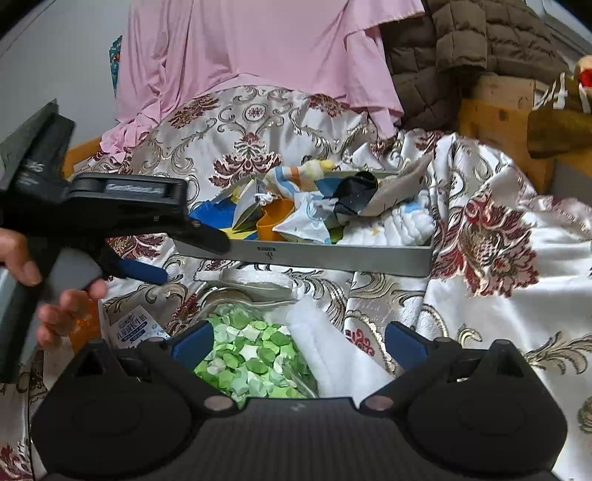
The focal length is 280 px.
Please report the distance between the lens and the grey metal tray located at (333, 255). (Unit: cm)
29.3 cm
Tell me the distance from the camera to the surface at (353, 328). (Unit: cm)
22.5 cm
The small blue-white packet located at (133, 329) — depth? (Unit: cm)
24.6 cm
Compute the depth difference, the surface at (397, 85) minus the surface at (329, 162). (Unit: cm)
16.9 cm
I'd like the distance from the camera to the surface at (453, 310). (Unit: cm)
20.3 cm
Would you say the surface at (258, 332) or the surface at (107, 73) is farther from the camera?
The surface at (107, 73)
